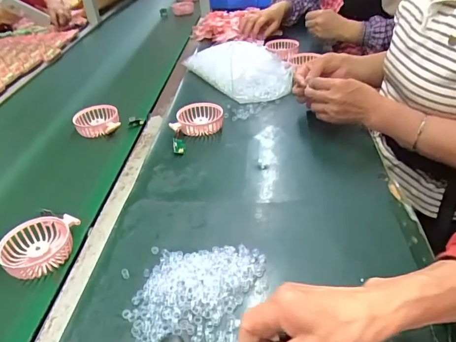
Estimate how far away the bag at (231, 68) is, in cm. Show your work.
Edges: (183, 62), (291, 87)
True size ~ 26.9 cm
Size in pixels = sqrt((291 - 183)**2 + (87 - 62)**2) = 111 px
Focal length ~ 380 px
Distance from the camera = focal length * true size / size in pixels = 380 * 26.9 / 111 = 92.1 cm
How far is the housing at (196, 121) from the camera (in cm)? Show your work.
Edges: (168, 123), (222, 123)
True size ~ 10.7 cm
Size in pixels = 222 - 168 = 54 px
Distance from the camera = focal length * true size / size in pixels = 380 * 10.7 / 54 = 75.3 cm
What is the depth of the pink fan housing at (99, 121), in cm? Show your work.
Edges: (72, 121), (119, 121)
True size ~ 9.9 cm
Size in pixels = 119 - 72 = 47 px
Distance from the camera = focal length * true size / size in pixels = 380 * 9.9 / 47 = 80.0 cm
